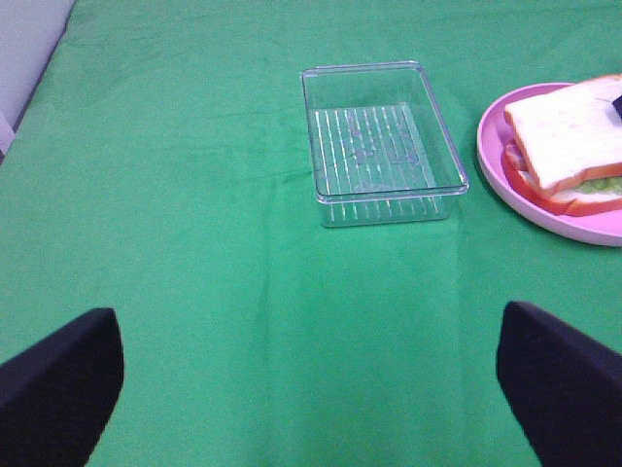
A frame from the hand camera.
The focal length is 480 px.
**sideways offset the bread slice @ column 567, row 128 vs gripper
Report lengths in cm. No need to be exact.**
right: 25cm

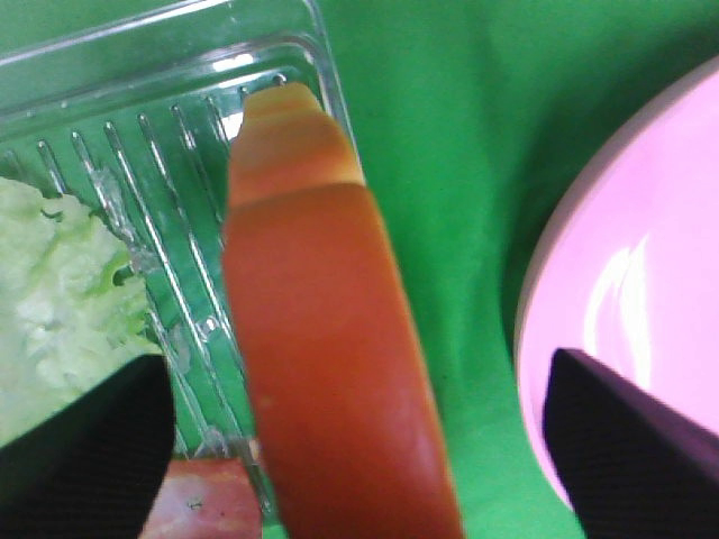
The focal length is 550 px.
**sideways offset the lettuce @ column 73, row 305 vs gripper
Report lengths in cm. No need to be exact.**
left: 10cm

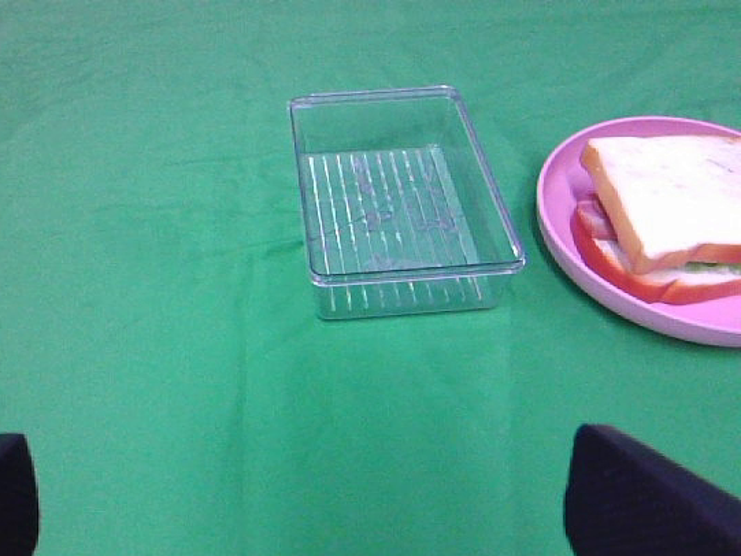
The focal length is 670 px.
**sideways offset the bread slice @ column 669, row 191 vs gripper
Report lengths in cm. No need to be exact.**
right: 26cm

